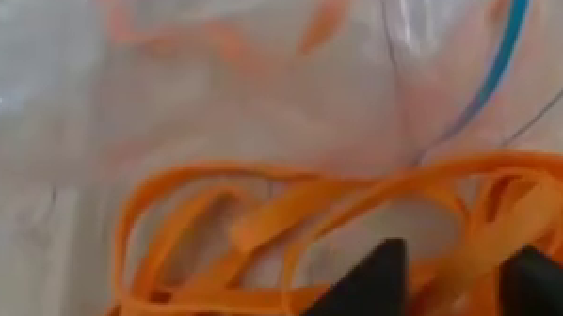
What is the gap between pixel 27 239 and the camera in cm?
14.6

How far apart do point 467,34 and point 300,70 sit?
38mm

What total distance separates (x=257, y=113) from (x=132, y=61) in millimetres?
32

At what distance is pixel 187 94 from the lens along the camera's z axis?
144 mm

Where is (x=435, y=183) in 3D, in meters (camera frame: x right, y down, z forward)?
(0.032, 0.005, 0.123)

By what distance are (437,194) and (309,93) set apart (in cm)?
3.7

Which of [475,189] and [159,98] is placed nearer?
[475,189]

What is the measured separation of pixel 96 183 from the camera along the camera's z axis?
5.70 inches

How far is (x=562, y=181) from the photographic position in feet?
0.378

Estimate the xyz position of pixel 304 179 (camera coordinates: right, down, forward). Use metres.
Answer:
(0.005, 0.005, 0.132)

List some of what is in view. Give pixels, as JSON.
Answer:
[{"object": "clear zip bag", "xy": [70, 29]}]

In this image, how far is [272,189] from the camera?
134 millimetres

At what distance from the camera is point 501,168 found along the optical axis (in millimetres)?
119

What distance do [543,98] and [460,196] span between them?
29mm

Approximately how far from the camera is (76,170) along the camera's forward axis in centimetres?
14.7

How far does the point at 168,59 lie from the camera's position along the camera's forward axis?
14.6cm
